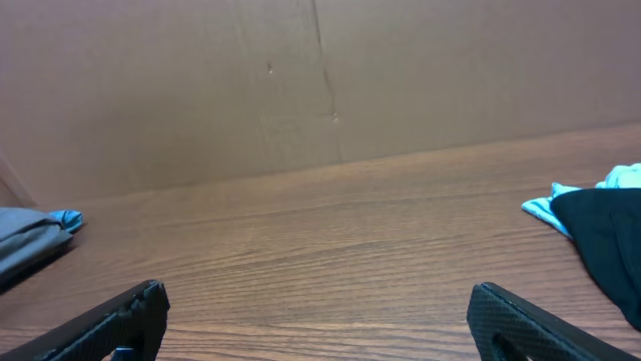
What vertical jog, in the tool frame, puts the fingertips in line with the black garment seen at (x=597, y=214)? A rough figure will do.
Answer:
down: 0.10 m
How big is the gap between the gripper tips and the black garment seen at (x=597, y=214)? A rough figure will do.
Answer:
approximately 0.36 m
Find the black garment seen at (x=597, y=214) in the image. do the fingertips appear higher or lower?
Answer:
lower
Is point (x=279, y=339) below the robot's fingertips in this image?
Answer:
yes
